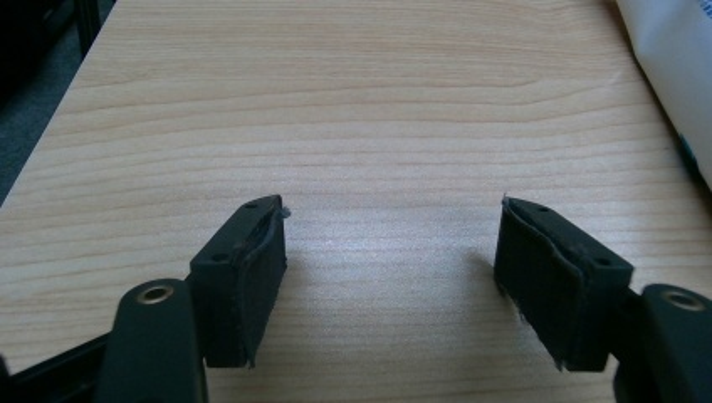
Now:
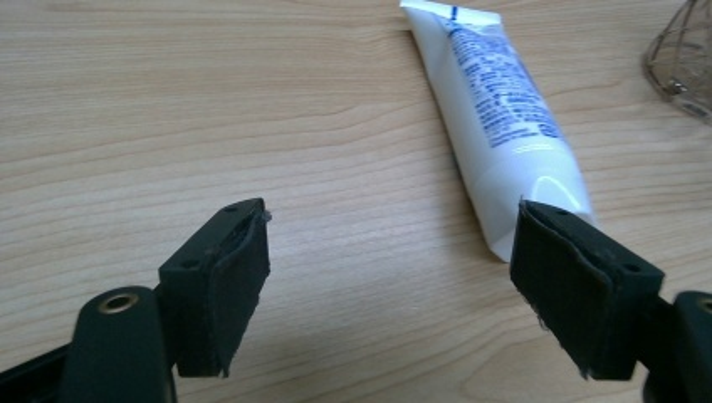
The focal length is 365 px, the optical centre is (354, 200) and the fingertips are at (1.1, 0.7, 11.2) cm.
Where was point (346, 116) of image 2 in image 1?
[529, 90]
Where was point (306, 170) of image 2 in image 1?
[481, 147]
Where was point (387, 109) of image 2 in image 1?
[580, 87]
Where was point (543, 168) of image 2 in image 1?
out of view
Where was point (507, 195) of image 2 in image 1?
out of view
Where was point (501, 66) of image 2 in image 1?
out of view
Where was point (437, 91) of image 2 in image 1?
[649, 70]
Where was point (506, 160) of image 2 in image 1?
out of view
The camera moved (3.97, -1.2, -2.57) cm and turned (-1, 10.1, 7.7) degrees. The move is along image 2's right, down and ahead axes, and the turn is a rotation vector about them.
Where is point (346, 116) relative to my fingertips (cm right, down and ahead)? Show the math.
In image 1: (529, 90)
Lens distortion: small
Corrected for the turn = (529, 90) rotated by (1, -10.1, -7.7) degrees = (441, 73)
Shift in x = 441 - 346 = 95 px
Pixels from centre = 441 - 354 = 87 px
Depth = (focal length * move right - pixels from centre * move ahead) / shift = (365 * 3.97 - 87 * (-2.57)) / 95 = (1449.05 - (-223.59)) / 95 = 1672.64 / 95 = 17.6 cm
Right of the camera = (x - centre x) * depth / focal length = (346 - 354) * 17.6 / 365 = -0.4 cm
Down from the camera = (y - centre y) * depth / focal length = (116 - 200) * 17.6 / 365 = -4.1 cm
From the fingertips = (right, down, depth) - fingertips = (-0.4, -4.1, 17.6) - (1.1, 0.7, 11.2) = (-1.5, -4.8, 6.4) cm
Would the fingertips close on that exact spot? no
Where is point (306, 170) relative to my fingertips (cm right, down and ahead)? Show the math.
In image 1: (481, 147)
Lens distortion: small
Corrected for the turn = (481, 147) rotated by (1, -10.1, -7.7) degrees = (405, 131)
Shift in x = 405 - 306 = 99 px
Pixels from centre = 405 - 354 = 51 px
Depth = (focal length * move right - pixels from centre * move ahead) / shift = (365 * 3.97 - 51 * (-2.57)) / 99 = (1449.05 - (-131.07)) / 99 = 1580.12 / 99 = 16.0 cm
Right of the camera = (x - centre x) * depth / focal length = (306 - 354) * 16.0 / 365 = -2.1 cm
Down from the camera = (y - centre y) * depth / focal length = (170 - 200) * 16.0 / 365 = -1.3 cm
From the fingertips = (right, down, depth) - fingertips = (-2.1, -1.3, 16.0) - (1.1, 0.7, 11.2) = (-3.2, -2.0, 4.8) cm
Would the fingertips close on that exact spot? no
